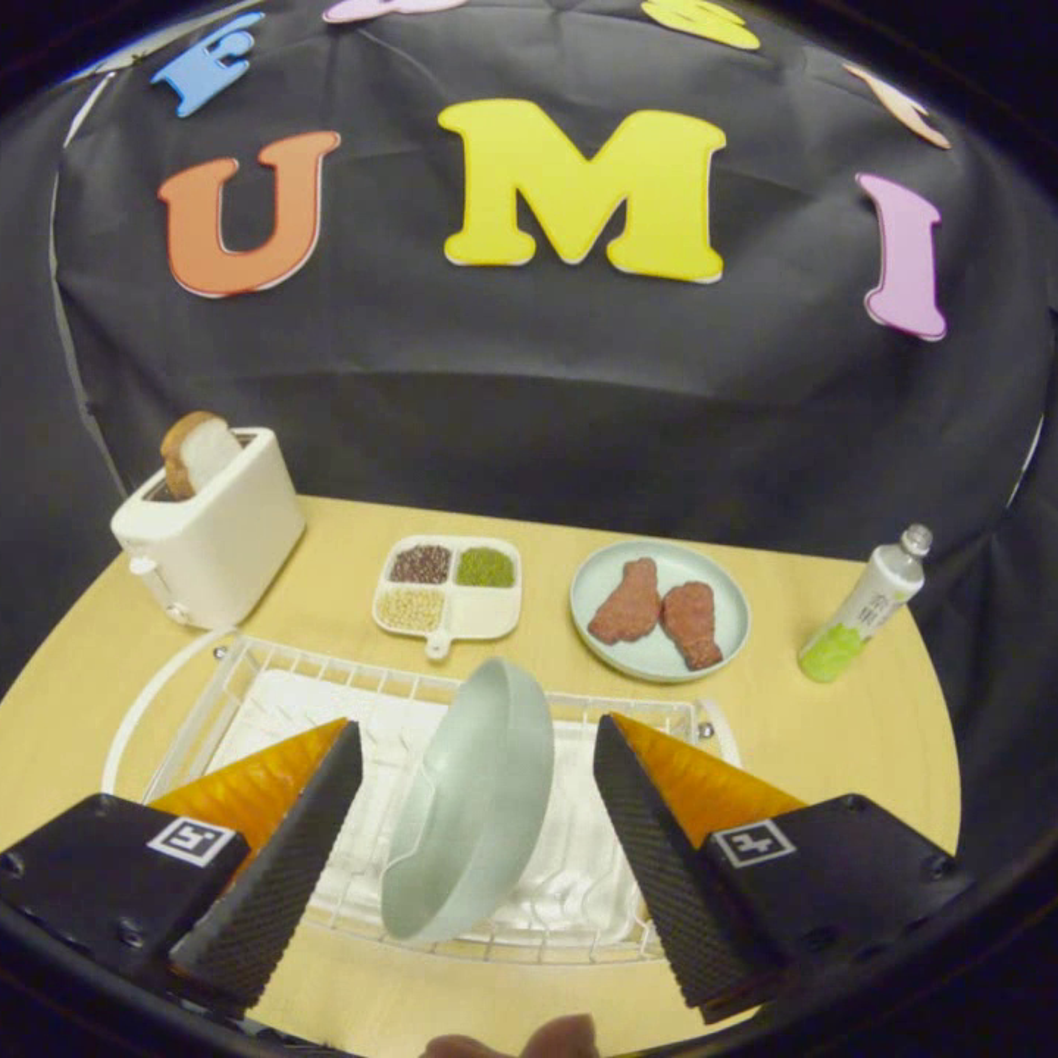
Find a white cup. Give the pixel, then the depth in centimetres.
I can't find the white cup in this picture.

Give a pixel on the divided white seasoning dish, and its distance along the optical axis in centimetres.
<448, 587>, 51.7 cm

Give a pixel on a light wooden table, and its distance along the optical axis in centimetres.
<839, 735>, 34.5 cm

